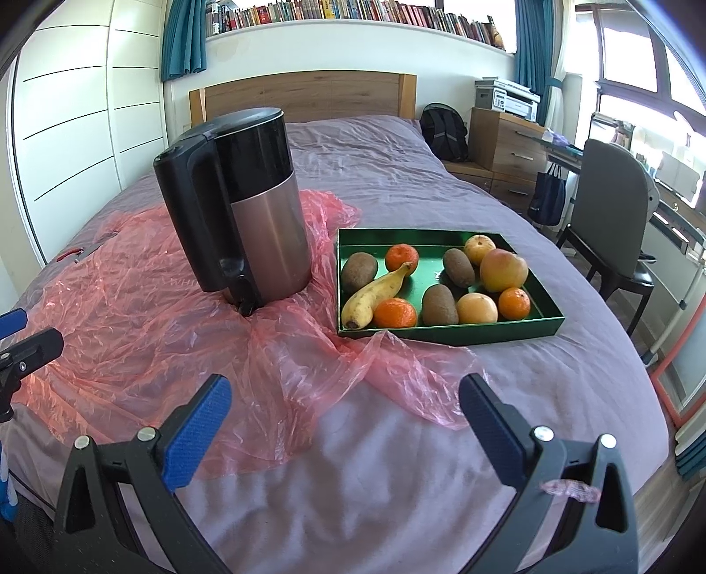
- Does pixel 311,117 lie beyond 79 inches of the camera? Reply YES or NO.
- NO
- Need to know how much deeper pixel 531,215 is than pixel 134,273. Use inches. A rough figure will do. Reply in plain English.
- Seen from the camera, pixel 531,215 lies further off than pixel 134,273 by about 38 inches.
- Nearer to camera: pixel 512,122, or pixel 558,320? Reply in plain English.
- When pixel 512,122 and pixel 558,320 are compared by distance to the camera, the closer is pixel 558,320.
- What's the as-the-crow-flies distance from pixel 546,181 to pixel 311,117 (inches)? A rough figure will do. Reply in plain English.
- The distance of pixel 546,181 from pixel 311,117 is about 60 inches.
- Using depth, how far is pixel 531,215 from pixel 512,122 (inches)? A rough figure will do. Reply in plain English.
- A string stretched from pixel 531,215 to pixel 512,122 would measure 24 inches.
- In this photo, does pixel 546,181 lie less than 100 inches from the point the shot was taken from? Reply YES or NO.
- YES
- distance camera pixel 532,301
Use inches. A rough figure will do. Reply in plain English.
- The camera is separated from pixel 532,301 by 13 inches.
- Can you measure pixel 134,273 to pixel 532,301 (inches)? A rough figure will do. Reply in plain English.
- distance from pixel 134,273 to pixel 532,301 is roughly 26 inches
